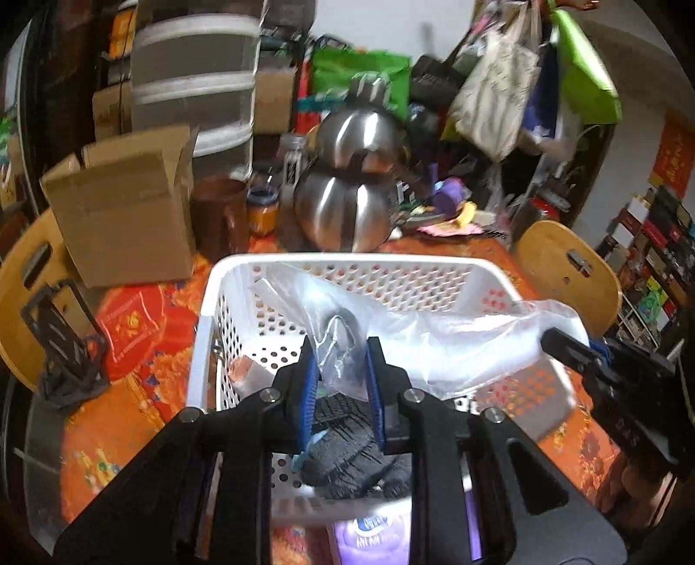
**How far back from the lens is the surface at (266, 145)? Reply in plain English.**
The distance between the lens and the surface at (266, 145) is 79.5 centimeters.

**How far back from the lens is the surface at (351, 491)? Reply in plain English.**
The distance between the lens and the surface at (351, 491) is 16.8 centimeters.

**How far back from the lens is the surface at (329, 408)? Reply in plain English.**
The distance between the lens and the surface at (329, 408) is 21.9 centimeters.

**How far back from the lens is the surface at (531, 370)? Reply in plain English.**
The distance between the lens and the surface at (531, 370) is 21.1 centimeters.

